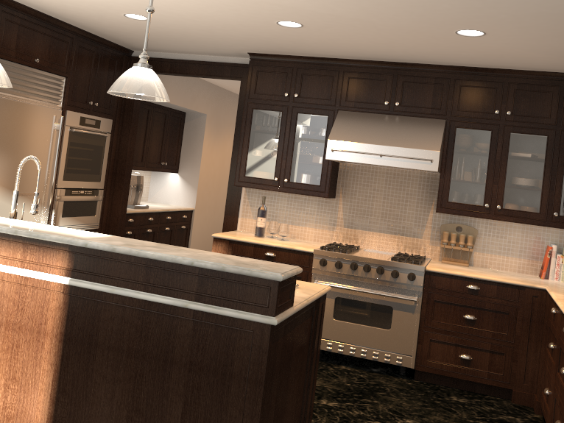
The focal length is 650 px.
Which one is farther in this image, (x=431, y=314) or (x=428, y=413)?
(x=431, y=314)

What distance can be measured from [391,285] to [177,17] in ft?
8.83

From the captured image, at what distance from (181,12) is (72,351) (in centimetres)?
261

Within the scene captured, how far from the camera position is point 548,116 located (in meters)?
5.25

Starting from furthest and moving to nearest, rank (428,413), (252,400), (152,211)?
1. (152,211)
2. (428,413)
3. (252,400)

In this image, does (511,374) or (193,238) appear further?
(193,238)

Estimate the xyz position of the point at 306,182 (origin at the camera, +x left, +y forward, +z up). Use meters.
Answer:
(-0.22, 5.85, 0.26)

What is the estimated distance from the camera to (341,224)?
19.9 ft

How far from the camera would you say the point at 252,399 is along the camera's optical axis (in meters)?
2.82

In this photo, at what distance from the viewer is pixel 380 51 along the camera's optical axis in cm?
521

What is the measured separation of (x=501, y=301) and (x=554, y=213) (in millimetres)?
839

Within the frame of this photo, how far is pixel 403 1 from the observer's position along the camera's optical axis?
368 centimetres

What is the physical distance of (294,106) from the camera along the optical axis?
19.2 ft

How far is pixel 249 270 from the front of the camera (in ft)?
9.19

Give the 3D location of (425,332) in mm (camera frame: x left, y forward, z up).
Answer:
(-1131, 5274, -952)

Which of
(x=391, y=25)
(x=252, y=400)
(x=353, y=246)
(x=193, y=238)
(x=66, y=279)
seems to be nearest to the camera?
(x=252, y=400)

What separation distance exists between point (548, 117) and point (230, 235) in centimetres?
285

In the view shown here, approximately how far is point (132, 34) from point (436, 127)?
9.21 ft

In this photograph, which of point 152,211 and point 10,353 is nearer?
point 10,353

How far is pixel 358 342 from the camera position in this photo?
5411mm

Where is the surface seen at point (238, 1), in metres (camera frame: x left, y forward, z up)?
(0.29, 4.12, 1.37)

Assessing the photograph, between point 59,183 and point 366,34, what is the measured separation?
3054 mm

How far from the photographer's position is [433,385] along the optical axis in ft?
17.3
